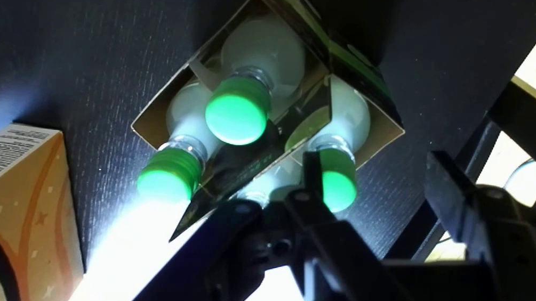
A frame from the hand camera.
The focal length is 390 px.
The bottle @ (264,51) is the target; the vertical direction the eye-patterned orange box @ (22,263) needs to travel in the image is up.
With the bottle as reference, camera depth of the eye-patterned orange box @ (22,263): farther.
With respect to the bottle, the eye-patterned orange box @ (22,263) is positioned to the left in the frame.
